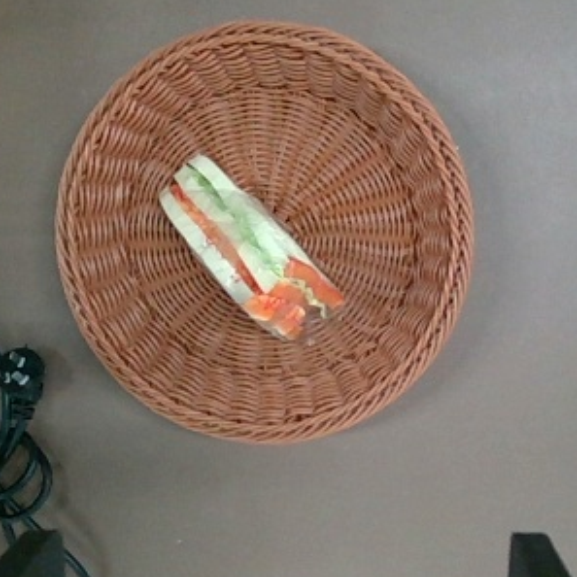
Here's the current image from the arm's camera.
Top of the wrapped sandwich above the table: 0.129 meters
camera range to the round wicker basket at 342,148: 0.552 meters
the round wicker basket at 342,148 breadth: 0.289 meters
